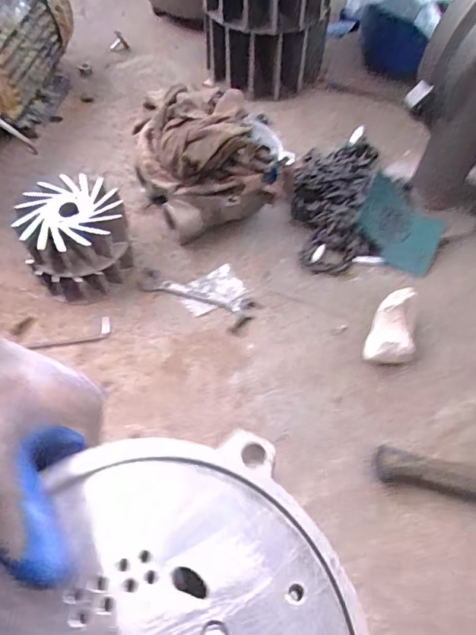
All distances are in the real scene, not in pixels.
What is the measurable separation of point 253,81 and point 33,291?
0.633 m

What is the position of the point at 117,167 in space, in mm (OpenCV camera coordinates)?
(-204, -253, 792)

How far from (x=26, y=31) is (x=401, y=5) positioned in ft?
2.272

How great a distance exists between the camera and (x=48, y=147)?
0.812 meters

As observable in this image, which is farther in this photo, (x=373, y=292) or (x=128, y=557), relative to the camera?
(x=373, y=292)

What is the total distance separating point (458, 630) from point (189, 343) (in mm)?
423

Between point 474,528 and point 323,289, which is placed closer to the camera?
point 474,528

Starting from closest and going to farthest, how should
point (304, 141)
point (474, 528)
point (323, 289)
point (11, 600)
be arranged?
point (11, 600) → point (474, 528) → point (323, 289) → point (304, 141)

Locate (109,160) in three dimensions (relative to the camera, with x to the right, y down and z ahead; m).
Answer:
(-0.224, -0.273, 0.814)

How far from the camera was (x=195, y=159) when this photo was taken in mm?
611

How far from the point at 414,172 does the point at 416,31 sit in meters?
0.378

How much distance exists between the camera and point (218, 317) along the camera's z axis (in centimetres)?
64.0

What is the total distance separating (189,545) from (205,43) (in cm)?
95.6

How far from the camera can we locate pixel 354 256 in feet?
2.279

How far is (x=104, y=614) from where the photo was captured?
0.209 meters

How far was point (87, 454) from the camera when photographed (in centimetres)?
24.1

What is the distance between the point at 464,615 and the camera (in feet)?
1.522

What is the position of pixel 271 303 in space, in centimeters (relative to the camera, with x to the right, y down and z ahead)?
(4.7, -1.9, 64.9)

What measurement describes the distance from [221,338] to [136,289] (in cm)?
14.1

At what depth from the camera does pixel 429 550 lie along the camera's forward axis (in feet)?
1.616

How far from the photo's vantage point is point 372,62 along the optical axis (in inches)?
36.73

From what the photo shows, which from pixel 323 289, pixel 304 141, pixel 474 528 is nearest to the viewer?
pixel 474 528

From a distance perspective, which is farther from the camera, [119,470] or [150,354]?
[150,354]
